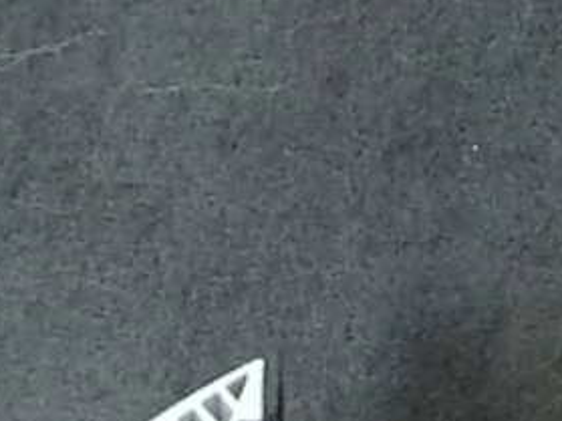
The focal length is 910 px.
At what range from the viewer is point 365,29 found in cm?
16.2

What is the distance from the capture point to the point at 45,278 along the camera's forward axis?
16.4 centimetres

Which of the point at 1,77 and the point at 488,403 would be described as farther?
the point at 1,77

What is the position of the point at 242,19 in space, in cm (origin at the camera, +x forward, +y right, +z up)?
(16.6, -0.7, 3.4)

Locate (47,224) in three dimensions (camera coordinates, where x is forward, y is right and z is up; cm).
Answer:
(16.5, -4.2, -0.3)

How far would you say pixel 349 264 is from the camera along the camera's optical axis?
15.7 centimetres

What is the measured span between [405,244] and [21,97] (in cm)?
7.5

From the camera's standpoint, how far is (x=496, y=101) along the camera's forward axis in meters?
0.157

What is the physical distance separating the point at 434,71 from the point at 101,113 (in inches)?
2.35

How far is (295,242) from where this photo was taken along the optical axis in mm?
158

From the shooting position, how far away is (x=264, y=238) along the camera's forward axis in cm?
15.9

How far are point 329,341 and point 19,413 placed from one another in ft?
0.182

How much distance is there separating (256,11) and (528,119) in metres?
0.052

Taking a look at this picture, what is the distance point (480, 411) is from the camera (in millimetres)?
150

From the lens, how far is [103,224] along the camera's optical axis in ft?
0.538

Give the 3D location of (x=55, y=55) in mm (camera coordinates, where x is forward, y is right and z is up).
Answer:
(170, -41, 28)

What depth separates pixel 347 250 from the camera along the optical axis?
0.157m

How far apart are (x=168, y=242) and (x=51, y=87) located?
0.036 meters
